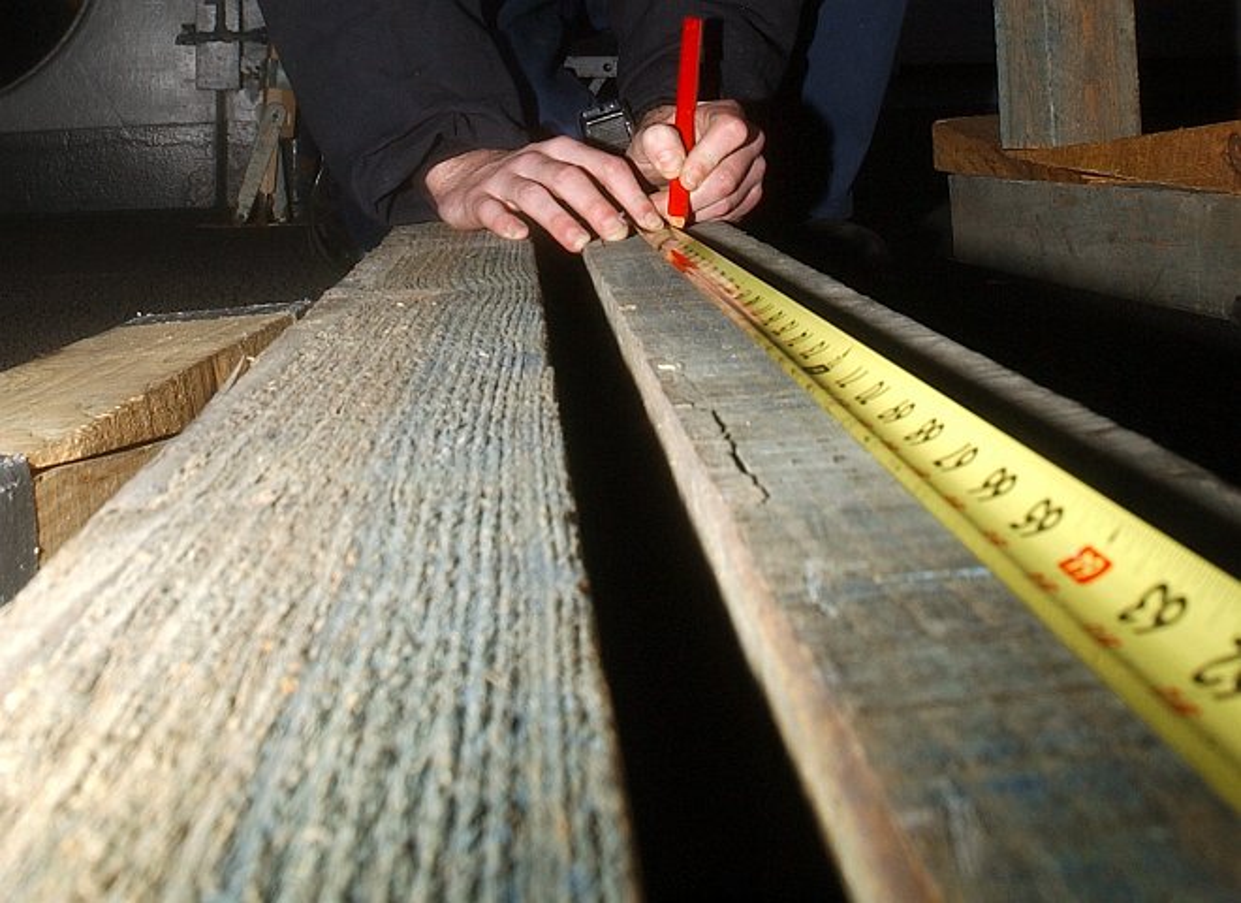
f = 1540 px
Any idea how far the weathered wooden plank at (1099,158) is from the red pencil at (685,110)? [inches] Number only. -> 13.8
